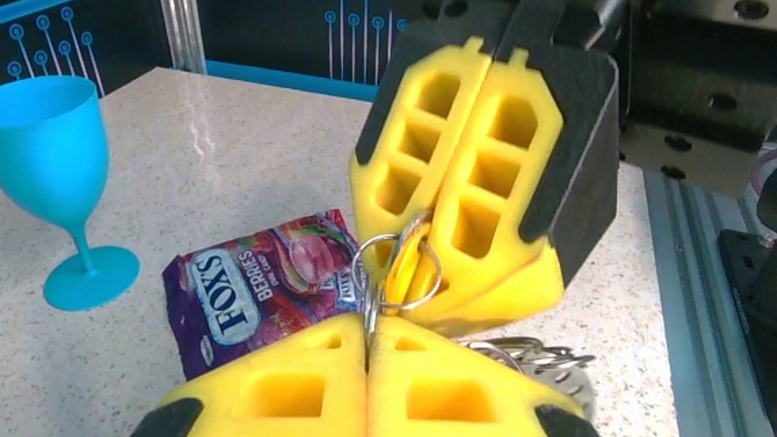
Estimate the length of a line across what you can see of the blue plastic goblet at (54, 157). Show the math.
True size ≈ 18.3 cm
Opposite edges: (19, 80), (118, 296)
Apparent size = √((118 − 19)² + (296 − 80)²) = 238 px
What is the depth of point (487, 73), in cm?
11.4
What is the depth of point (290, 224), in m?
0.46
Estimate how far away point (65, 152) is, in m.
0.35
